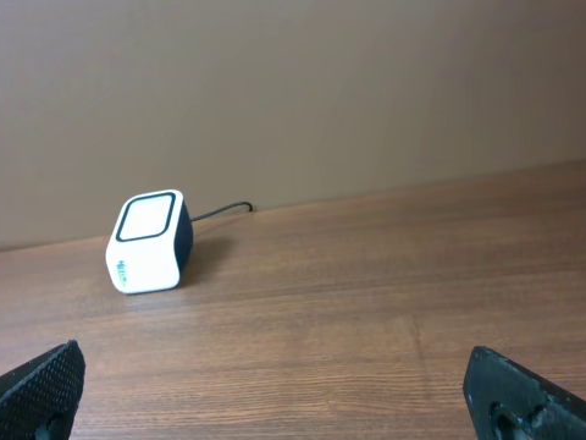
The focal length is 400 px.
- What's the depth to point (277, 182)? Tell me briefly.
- From the lens, point (277, 182) is about 0.620 m away.
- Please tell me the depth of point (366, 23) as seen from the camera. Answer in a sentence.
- The estimated depth of point (366, 23) from the camera is 0.513 m.
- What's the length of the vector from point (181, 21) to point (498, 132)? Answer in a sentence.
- Measured in 3D, the distance from point (181, 21) to point (498, 132) is 0.465 m.
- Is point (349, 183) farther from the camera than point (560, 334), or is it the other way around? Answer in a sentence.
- As for point (349, 183) and point (560, 334), the farther away is point (349, 183).
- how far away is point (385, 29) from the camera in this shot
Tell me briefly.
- The z-distance from the camera to point (385, 29) is 0.515 m.
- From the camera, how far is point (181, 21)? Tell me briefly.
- Measured from the camera, point (181, 21) is 0.518 m away.
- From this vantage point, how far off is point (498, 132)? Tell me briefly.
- The depth at point (498, 132) is 0.572 m.
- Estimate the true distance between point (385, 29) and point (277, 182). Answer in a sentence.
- Measured in 3D, the distance from point (385, 29) to point (277, 182) is 0.258 m.
